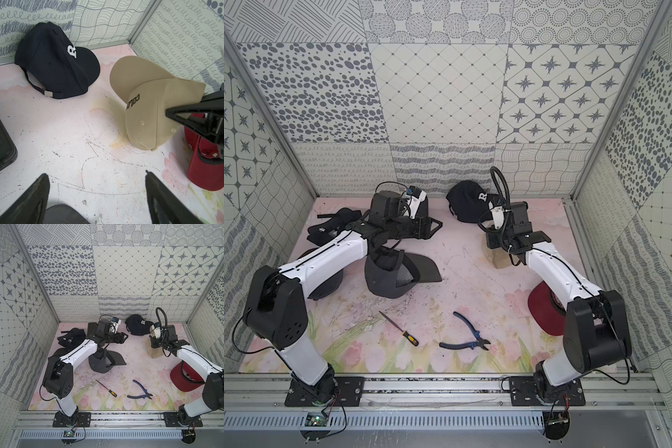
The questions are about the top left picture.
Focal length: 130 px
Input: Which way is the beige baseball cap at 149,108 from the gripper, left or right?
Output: The beige baseball cap at 149,108? right.
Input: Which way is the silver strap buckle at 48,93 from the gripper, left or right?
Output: The silver strap buckle at 48,93? left.
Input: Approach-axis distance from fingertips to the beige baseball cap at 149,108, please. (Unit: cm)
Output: Approximately 16.1 centimetres.
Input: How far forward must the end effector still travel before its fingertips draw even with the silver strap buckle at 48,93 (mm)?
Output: 238 millimetres or so.
